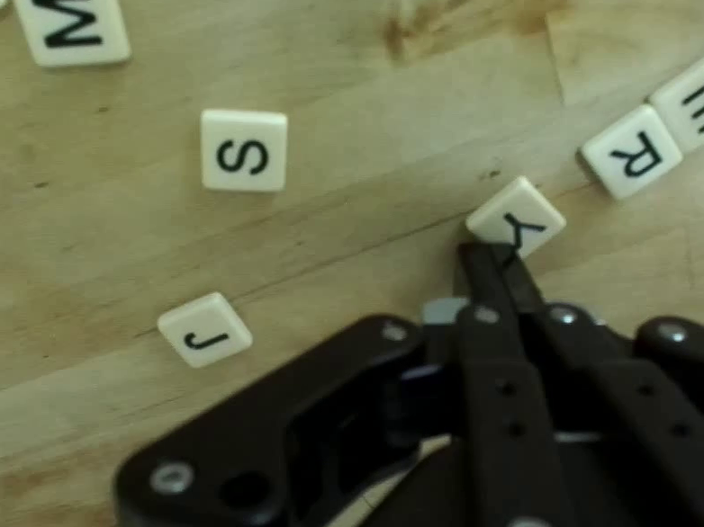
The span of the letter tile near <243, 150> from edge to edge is 19 mm.
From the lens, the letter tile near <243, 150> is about 149 mm away.
